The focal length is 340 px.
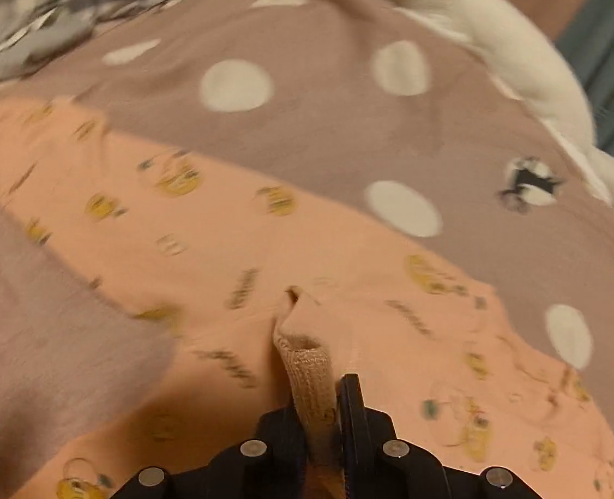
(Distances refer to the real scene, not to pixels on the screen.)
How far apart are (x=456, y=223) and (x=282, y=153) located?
0.538 feet

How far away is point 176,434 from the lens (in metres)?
0.105

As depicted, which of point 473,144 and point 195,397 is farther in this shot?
point 473,144

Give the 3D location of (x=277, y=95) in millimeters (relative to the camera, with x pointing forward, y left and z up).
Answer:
(310, 30, 154)

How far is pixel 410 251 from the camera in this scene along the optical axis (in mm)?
222

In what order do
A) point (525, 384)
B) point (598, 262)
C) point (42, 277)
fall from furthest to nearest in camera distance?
point (598, 262) → point (525, 384) → point (42, 277)

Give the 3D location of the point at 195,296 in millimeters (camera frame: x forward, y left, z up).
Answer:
(152, 53, -21)

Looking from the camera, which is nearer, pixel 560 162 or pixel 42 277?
pixel 42 277

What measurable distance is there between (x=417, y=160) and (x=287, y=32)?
0.206 metres

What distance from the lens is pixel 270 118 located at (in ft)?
0.965

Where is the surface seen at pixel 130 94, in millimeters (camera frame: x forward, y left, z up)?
(256, 162, 147)

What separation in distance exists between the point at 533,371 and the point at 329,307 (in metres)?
0.164

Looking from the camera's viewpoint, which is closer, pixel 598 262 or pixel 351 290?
pixel 351 290

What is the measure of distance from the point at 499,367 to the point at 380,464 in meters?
0.159

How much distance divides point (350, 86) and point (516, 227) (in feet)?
0.740

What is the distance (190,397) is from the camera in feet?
0.381

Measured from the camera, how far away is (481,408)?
15.6 cm

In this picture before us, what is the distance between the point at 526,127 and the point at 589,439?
365mm

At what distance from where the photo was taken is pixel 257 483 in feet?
0.218

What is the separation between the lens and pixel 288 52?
323mm

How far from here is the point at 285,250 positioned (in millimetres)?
190

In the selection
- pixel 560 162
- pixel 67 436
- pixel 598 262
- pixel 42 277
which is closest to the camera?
pixel 67 436

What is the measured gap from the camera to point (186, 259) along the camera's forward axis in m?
0.167
